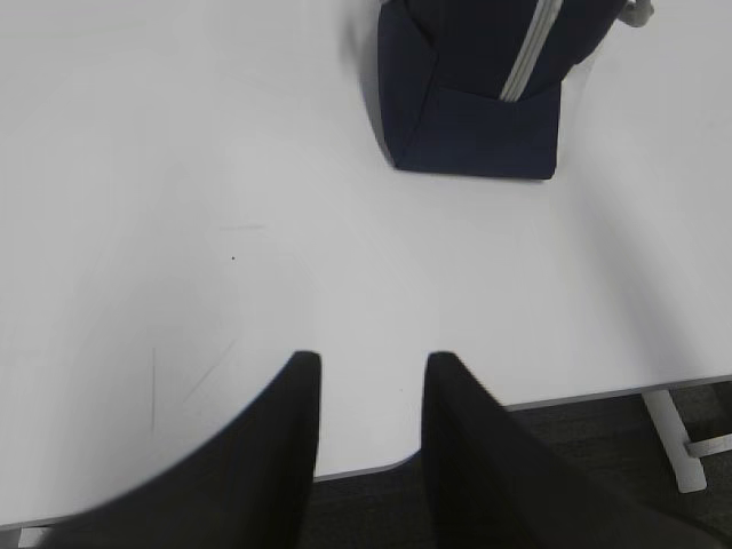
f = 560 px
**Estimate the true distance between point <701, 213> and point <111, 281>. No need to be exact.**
46cm

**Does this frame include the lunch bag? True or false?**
true

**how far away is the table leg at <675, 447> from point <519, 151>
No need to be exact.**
95cm

